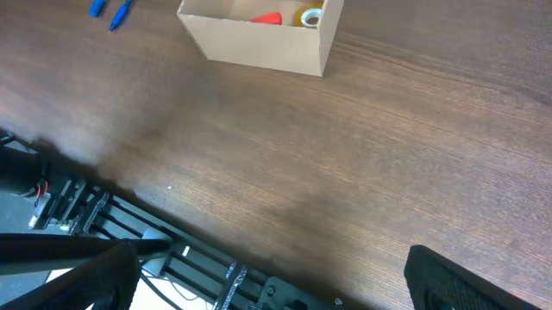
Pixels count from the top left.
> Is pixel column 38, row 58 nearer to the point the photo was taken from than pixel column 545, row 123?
no
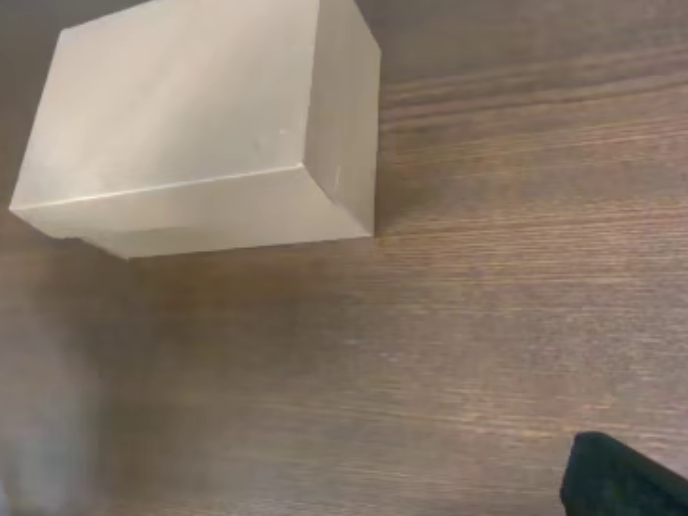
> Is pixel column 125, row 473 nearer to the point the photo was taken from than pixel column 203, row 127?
no
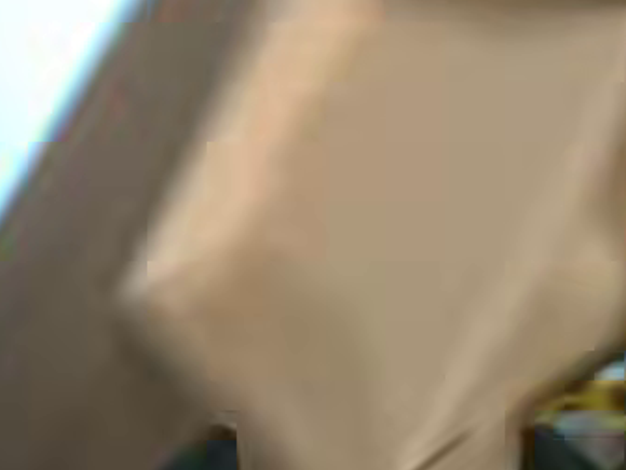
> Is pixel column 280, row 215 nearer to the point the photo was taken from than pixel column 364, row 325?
no
